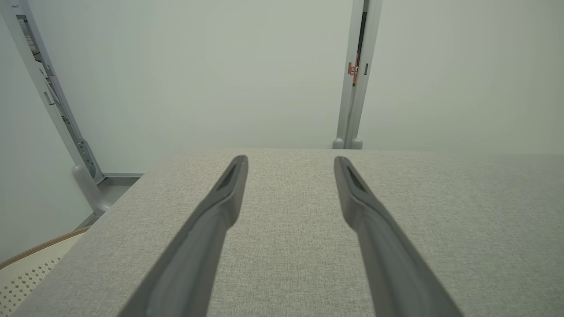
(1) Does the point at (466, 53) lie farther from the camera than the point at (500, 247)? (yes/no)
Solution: Yes.
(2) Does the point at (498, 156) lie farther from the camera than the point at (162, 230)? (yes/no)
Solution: Yes.
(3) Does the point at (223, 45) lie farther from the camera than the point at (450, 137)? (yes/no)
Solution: No.
